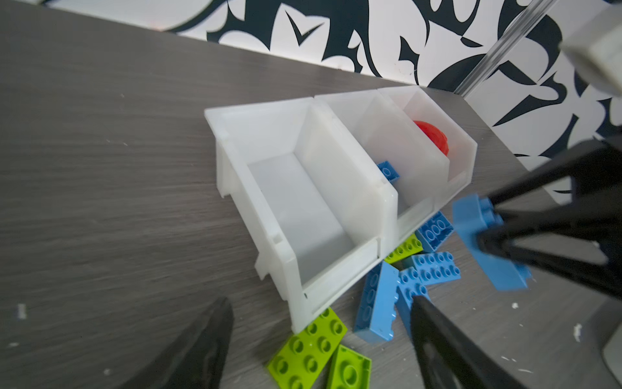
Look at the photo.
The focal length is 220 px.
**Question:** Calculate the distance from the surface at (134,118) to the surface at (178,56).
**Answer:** 14.2 cm.

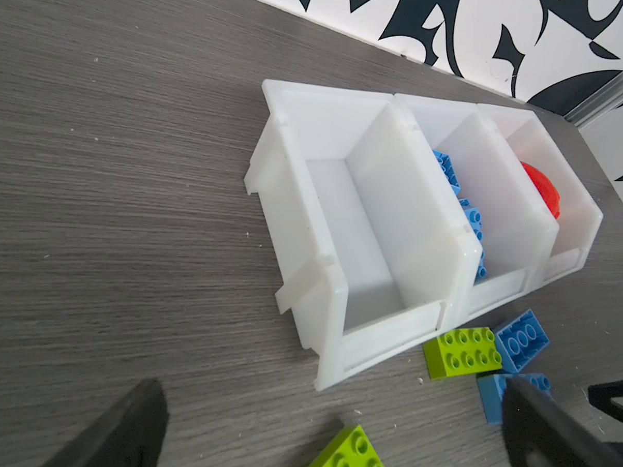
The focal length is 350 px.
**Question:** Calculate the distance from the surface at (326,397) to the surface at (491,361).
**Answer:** 14.3 cm.

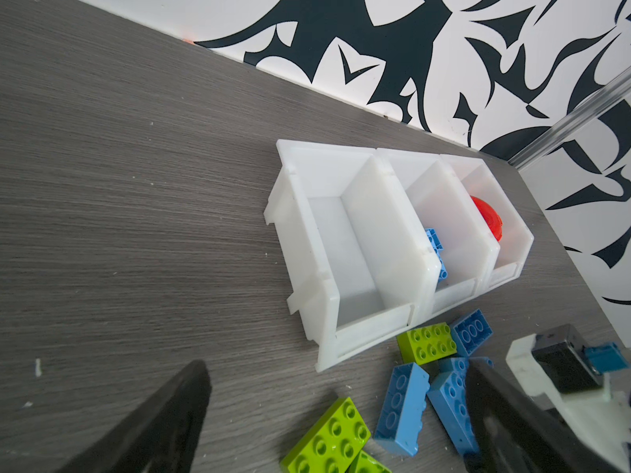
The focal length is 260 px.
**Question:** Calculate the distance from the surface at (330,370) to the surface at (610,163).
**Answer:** 79.9 cm.

